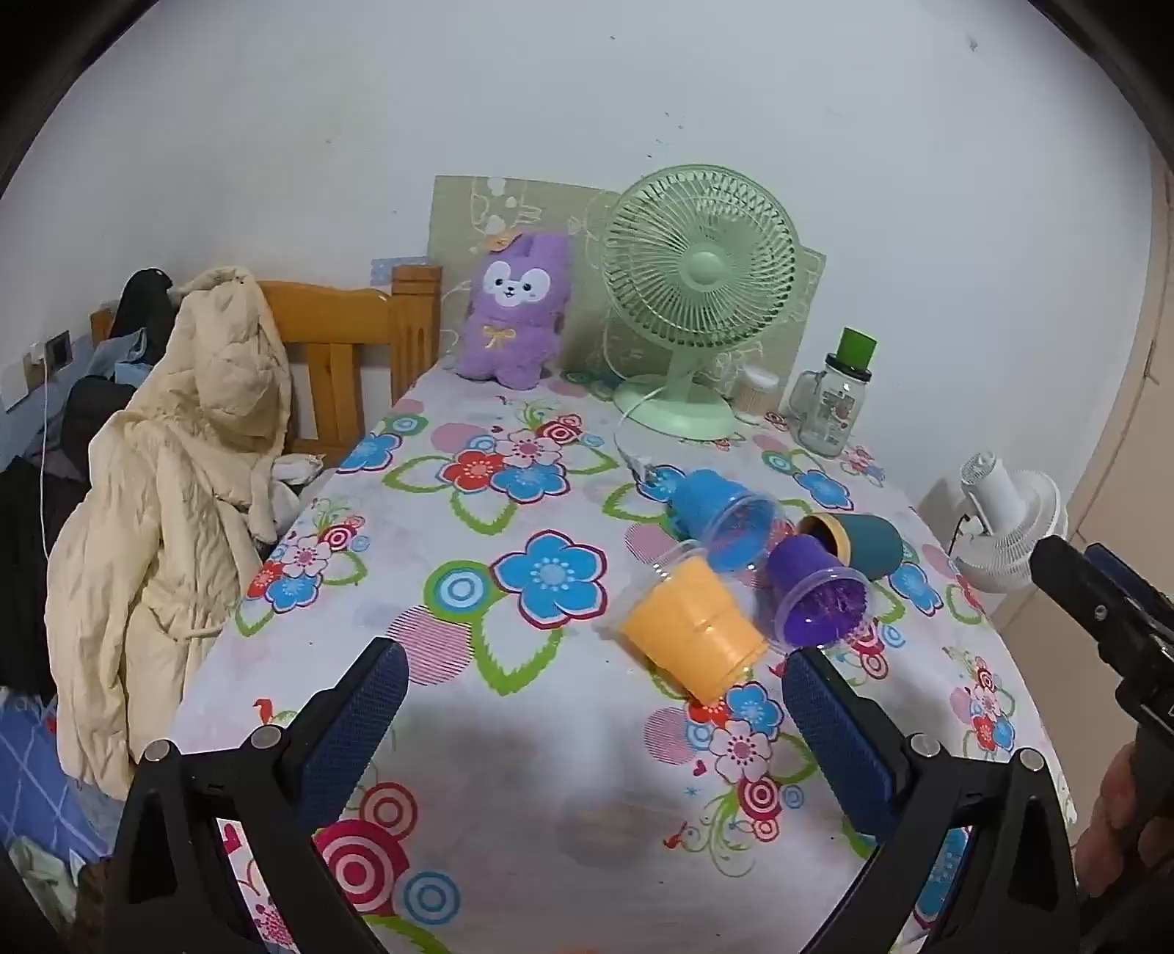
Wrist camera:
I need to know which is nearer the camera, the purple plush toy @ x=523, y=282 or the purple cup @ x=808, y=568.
The purple cup.
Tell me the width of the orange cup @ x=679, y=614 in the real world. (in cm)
5.9 centimetres.
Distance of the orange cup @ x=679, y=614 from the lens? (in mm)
239 millimetres.
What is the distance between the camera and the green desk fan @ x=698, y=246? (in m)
0.380 metres.
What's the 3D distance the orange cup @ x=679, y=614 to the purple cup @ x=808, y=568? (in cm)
11.3 centimetres.
